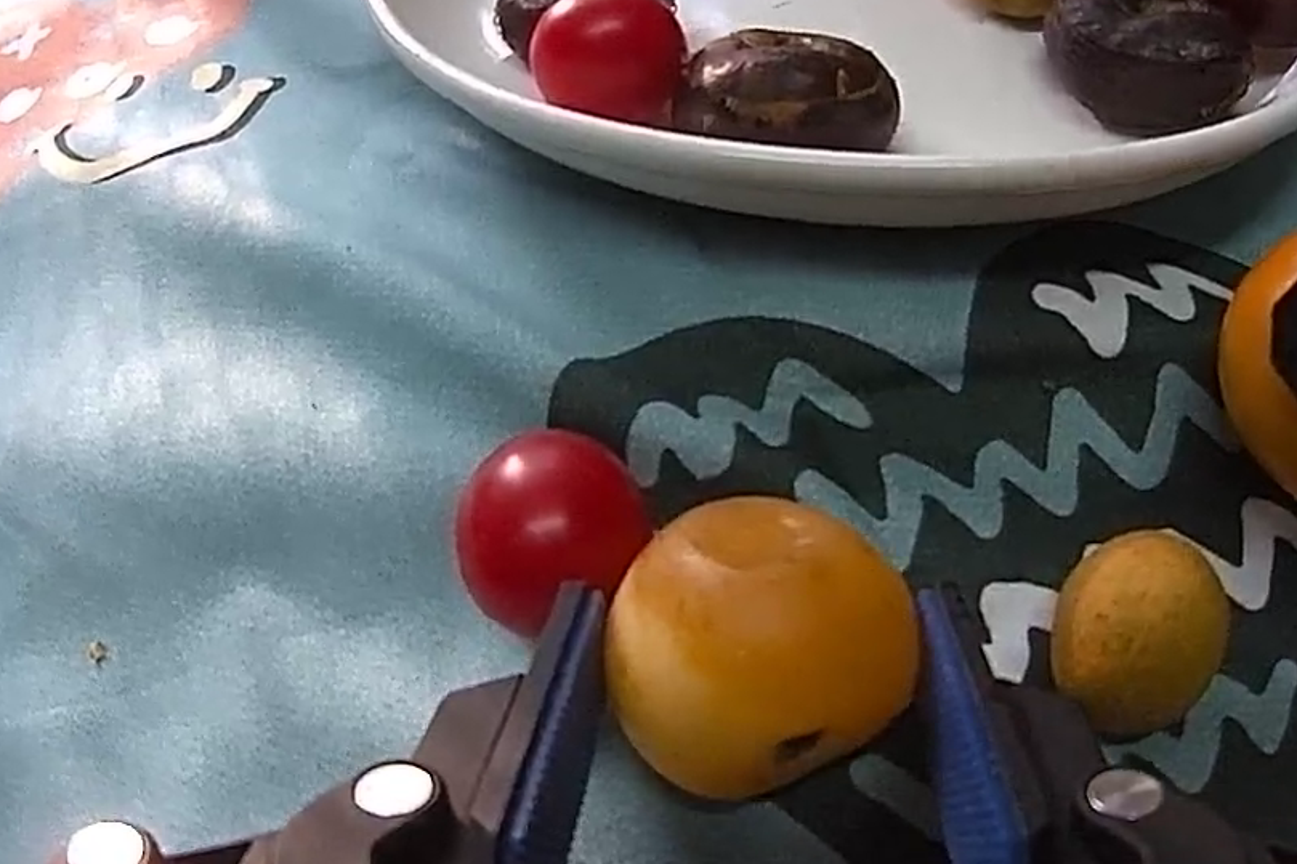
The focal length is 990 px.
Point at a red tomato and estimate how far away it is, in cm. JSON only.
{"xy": [549, 523], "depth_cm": 12.9}
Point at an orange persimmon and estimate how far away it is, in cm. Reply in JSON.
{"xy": [762, 643], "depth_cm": 10.6}
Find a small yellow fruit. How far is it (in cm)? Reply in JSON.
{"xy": [1139, 635], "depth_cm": 11.7}
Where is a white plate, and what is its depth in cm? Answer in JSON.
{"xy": [757, 156], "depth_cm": 15.1}
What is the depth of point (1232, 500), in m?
0.151
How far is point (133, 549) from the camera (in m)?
0.148
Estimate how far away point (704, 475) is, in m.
0.154
